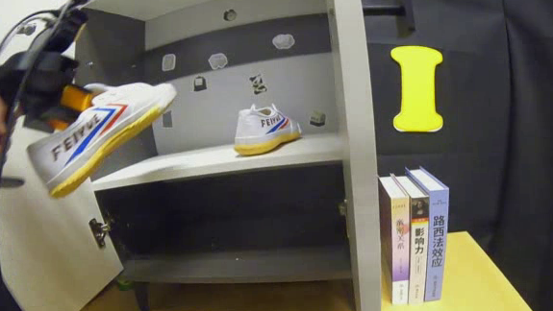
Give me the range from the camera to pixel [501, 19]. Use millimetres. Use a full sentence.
Pixel [501, 19] sits 730 mm from the camera.
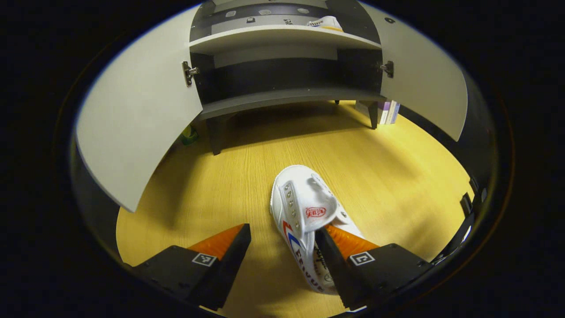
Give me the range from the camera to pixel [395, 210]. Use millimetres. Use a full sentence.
Pixel [395, 210] sits 163 mm from the camera.
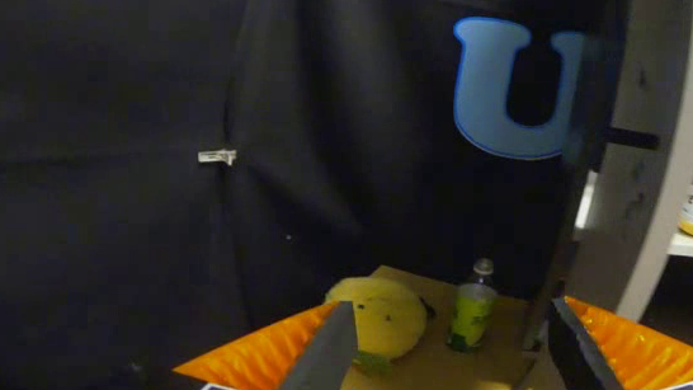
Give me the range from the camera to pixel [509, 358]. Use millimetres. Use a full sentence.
Pixel [509, 358] sits 610 mm from the camera.
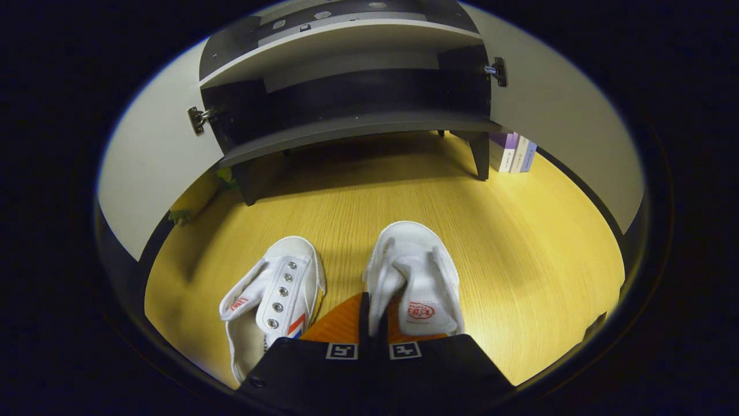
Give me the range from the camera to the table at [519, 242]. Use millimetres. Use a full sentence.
The table at [519, 242] sits 191 mm from the camera.
